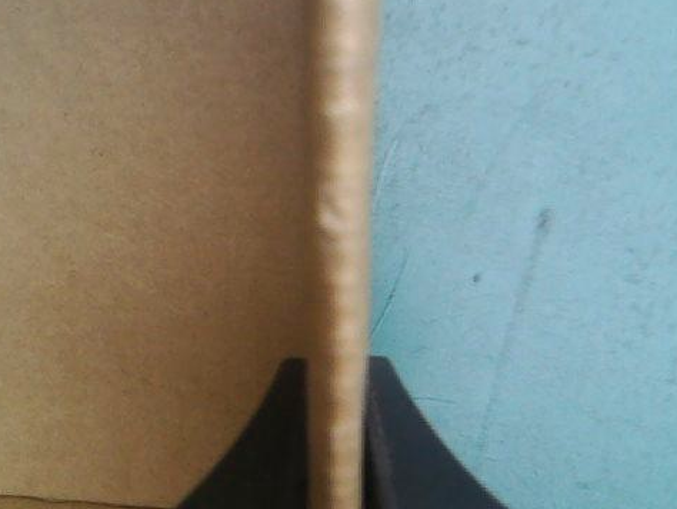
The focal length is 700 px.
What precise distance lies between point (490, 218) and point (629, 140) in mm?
67

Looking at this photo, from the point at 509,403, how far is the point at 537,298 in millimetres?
47

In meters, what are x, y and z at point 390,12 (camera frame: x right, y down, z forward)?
(0.022, -0.103, 0.298)

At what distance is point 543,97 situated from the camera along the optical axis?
0.301 m

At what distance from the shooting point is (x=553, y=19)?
299 mm

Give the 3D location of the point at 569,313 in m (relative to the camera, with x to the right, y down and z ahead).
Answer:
(0.098, 0.025, 0.305)

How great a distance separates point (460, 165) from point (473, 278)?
1.92 inches

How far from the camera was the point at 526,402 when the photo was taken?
30.6 cm

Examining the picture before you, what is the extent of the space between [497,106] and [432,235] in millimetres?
62

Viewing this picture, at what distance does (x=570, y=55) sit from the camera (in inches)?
11.80

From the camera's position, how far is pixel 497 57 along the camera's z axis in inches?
11.78

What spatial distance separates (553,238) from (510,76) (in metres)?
0.071

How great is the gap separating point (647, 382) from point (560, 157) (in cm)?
10.2

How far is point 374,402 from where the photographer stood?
102mm

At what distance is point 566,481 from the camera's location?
307 mm

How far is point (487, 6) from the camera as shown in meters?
0.298

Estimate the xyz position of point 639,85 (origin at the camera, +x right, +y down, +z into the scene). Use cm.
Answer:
(12.7, -7.2, 30.1)

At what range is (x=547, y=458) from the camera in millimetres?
307
